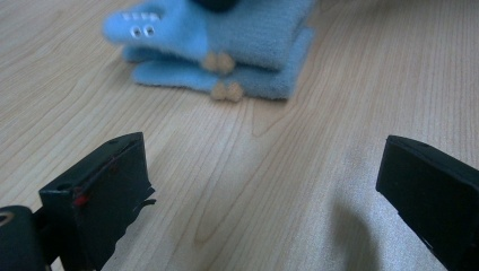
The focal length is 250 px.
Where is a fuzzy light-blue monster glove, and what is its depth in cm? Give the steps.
Position in the image: (245, 36)
Edges: (105, 37), (296, 37)
Span in the image = 296 − 105 = 191 px
Actual span ≈ 10.4 cm
Depth = focal length × actual span ÷ span in the image = 250 × 10.4 ÷ 191 = 13.6 cm
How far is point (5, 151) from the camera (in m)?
0.138
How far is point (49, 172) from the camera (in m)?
0.128
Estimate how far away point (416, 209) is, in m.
0.075
